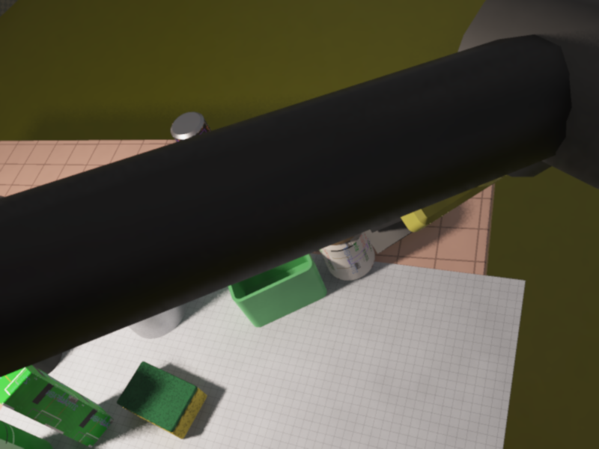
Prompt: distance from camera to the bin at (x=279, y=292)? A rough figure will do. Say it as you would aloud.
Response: seventy-six centimetres

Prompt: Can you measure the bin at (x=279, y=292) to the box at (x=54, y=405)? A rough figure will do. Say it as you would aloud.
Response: twenty-nine centimetres

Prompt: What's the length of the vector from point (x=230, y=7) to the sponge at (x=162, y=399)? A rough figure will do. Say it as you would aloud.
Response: two hundred thirty centimetres

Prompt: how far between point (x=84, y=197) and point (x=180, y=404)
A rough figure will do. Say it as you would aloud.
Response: fifty-one centimetres

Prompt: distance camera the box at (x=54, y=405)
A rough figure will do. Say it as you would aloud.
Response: sixty-nine centimetres

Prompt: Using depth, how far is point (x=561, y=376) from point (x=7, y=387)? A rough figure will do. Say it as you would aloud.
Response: one hundred twenty-two centimetres

